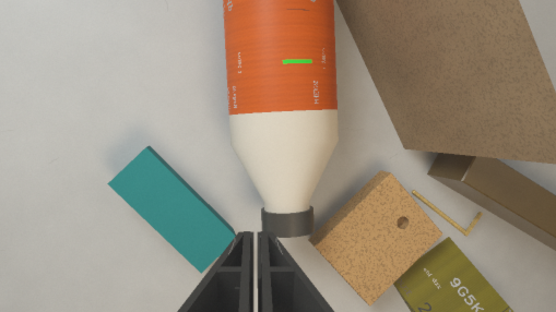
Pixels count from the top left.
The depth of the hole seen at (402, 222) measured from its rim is 6 mm.
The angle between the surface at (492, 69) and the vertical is 0 degrees.
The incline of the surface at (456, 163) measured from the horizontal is 90 degrees.
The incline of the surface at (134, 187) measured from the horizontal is 0 degrees.
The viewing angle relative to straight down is 12 degrees.
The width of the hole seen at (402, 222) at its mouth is 8 mm.
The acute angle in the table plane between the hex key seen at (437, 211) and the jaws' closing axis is 37 degrees.
